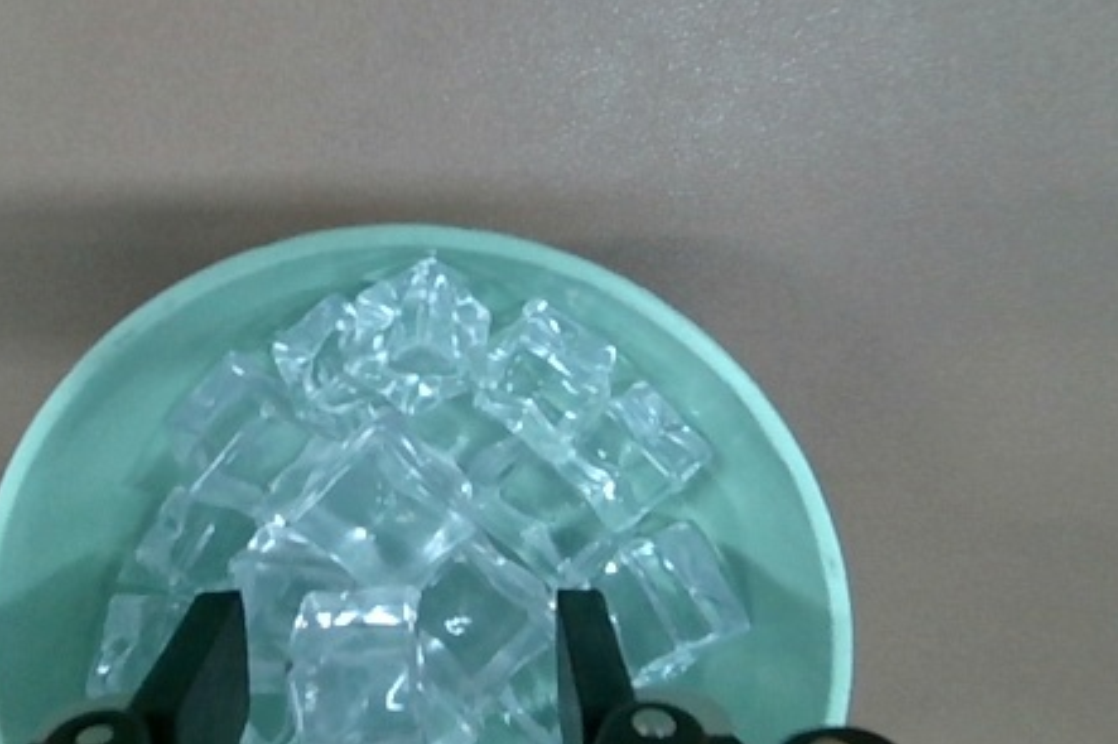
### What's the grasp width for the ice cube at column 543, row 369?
Around 0.022 m, I'd say.

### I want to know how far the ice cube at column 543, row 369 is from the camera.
Roughly 0.167 m from the viewpoint.

